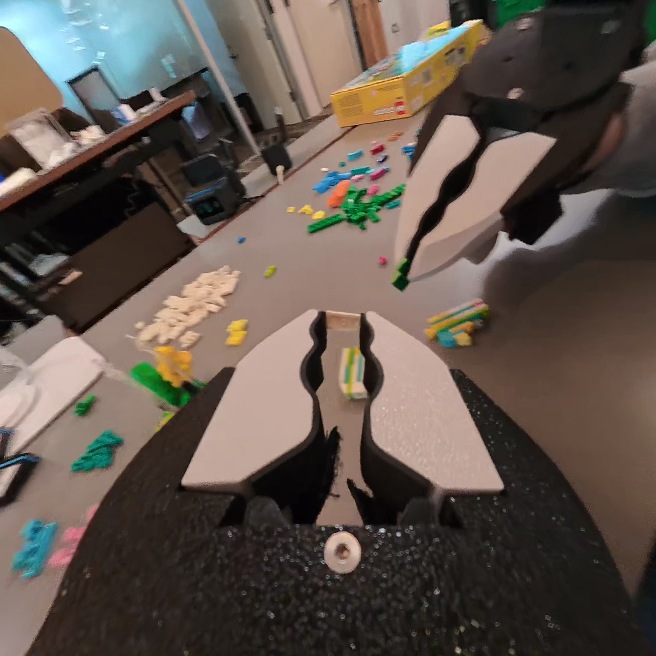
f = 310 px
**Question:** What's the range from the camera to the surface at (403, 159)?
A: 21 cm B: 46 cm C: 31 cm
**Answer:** B

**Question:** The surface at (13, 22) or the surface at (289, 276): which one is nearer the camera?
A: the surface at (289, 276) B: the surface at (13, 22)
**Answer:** A

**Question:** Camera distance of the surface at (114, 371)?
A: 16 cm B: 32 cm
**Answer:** B

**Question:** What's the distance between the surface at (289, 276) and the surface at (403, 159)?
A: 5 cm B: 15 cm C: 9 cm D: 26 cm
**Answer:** D

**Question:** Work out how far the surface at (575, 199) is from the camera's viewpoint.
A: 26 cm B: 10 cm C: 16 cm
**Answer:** A

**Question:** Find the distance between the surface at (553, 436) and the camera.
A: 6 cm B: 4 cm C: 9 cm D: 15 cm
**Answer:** D

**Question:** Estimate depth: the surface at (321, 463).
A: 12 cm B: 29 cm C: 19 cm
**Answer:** C

